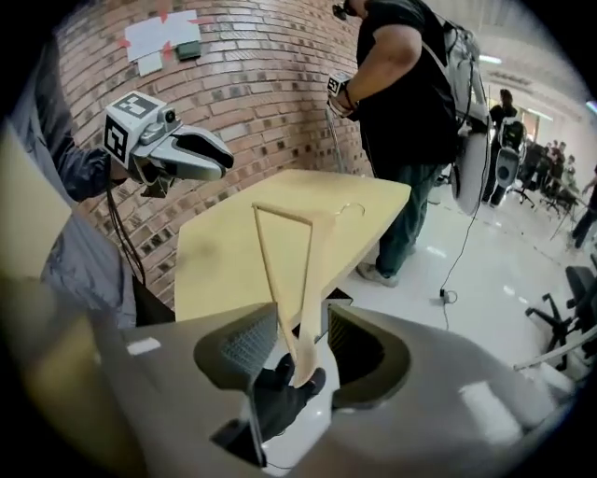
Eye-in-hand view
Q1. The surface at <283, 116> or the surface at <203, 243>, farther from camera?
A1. the surface at <283, 116>

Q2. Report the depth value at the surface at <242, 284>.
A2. around 21 centimetres

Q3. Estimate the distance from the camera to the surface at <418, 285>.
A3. around 75 centimetres

